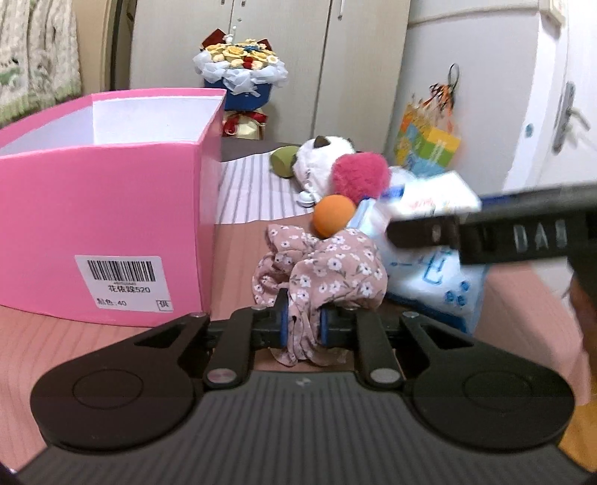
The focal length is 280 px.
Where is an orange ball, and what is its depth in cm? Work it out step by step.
Pixel: (334, 211)
Endpoints: (316, 230), (348, 198)
Span in the image = √((348 − 316)² + (230 − 198)²) = 45 px
Real span ≈ 4.1 cm
Distance = focal length × real span ÷ span in the image = 280 × 4.1 ÷ 45 = 25.5 cm
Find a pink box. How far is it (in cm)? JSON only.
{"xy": [108, 181], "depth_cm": 9.1}
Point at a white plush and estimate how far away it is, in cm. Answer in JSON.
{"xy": [312, 169], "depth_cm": 29.7}
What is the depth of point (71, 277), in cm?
10.9
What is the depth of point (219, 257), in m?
0.212
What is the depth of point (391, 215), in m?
0.158
